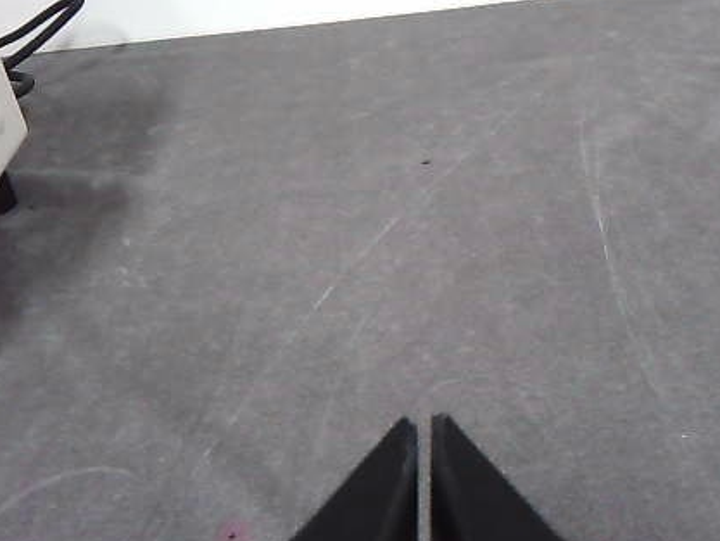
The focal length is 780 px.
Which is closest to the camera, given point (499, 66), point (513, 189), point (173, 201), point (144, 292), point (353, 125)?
point (144, 292)

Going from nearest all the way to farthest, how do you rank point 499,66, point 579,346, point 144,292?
point 579,346 → point 144,292 → point 499,66

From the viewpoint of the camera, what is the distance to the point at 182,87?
0.595m

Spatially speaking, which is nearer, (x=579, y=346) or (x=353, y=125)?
(x=579, y=346)

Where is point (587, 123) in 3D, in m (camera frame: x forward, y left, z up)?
(0.476, -0.142, 0.092)

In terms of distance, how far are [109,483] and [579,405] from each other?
0.555 feet

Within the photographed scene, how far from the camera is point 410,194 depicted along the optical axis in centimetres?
42.6

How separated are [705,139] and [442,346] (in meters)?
0.235

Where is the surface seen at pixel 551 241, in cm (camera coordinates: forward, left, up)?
(37.3, -9.3, 1.4)

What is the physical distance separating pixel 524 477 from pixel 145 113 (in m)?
0.404

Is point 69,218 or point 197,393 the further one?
point 69,218

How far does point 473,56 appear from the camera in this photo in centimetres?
59.1

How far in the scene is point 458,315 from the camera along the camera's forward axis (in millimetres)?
334

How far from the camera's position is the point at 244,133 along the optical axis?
1.686ft

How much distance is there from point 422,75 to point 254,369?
0.322 m

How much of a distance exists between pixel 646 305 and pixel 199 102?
362 millimetres

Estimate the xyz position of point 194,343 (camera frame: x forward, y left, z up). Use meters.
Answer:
(0.339, 0.070, -0.031)

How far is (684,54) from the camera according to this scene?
554mm

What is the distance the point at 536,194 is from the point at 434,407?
0.166m

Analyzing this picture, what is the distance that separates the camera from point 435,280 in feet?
1.173

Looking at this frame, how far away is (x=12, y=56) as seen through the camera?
2.017 ft

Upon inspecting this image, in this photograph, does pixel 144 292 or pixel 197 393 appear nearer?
pixel 197 393

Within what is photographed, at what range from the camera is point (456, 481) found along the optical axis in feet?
0.320
